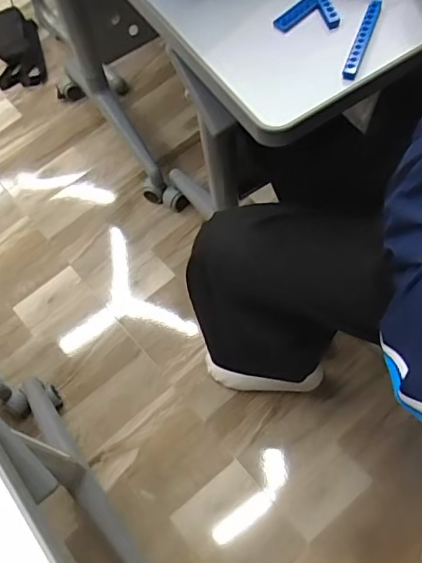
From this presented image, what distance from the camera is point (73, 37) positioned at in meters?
1.073

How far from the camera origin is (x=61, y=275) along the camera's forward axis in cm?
114.8

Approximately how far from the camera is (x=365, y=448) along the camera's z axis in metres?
0.892

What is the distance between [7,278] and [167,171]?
0.445m

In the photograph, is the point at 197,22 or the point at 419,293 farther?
the point at 197,22

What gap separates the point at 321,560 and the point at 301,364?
16.17 inches

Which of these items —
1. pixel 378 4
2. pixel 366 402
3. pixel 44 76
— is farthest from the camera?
pixel 44 76

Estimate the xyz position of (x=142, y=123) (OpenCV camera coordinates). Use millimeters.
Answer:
(-193, -429, 1449)

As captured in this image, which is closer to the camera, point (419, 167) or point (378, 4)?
point (419, 167)

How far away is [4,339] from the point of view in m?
1.086

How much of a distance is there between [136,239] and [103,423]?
0.450 meters

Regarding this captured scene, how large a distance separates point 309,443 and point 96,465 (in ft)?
1.375

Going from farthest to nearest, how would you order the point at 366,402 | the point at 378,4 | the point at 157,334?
1. the point at 157,334
2. the point at 366,402
3. the point at 378,4

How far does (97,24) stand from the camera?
3.523ft

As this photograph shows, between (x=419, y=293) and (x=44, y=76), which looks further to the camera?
(x=44, y=76)

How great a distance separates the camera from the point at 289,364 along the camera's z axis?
668 millimetres

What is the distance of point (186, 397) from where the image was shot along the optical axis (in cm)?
97.1

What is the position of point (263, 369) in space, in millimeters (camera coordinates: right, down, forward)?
(73, 126, 674)

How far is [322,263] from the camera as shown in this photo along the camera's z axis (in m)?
0.585

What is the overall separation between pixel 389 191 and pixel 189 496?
658 mm

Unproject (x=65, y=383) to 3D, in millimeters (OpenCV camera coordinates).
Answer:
(-308, 221, 1015)

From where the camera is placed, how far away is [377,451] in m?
0.892

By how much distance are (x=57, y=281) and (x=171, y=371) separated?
0.356m
